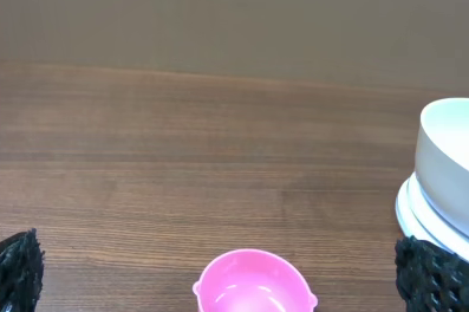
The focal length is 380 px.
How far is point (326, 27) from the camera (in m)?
0.590
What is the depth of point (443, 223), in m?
0.302
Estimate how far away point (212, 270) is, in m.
0.260
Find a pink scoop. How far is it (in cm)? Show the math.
Location: (255, 298)
Opposite edges: (193, 290), (310, 290)
Span in pixels = 310 - 193 = 117 px
Actual span ~ 7.6 cm
Depth = focal length * actual span / span in pixels = 380 * 7.6 / 117 = 24.7 cm
